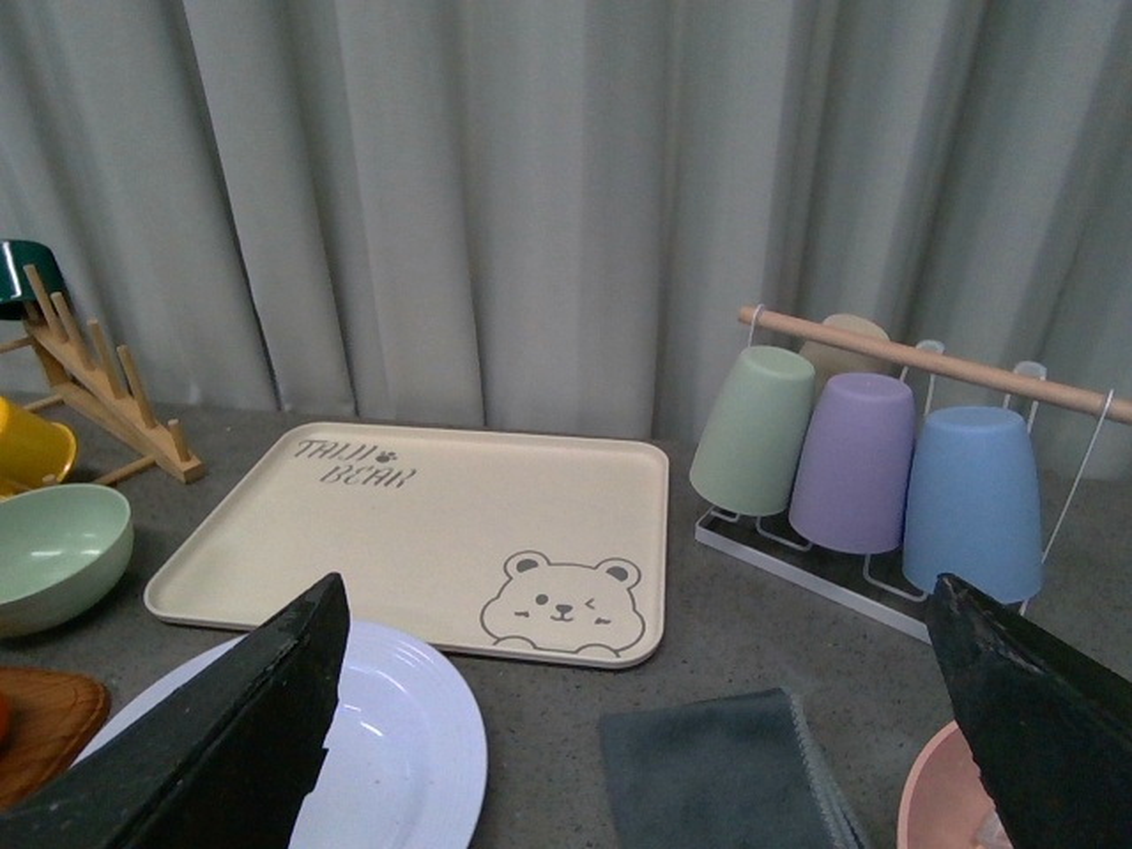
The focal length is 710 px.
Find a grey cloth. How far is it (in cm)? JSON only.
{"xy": [726, 773], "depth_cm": 38.7}
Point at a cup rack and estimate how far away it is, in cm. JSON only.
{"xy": [867, 584], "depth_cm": 51.8}
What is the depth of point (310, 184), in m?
0.646
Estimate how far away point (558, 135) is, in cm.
57.7
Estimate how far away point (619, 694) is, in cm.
44.6
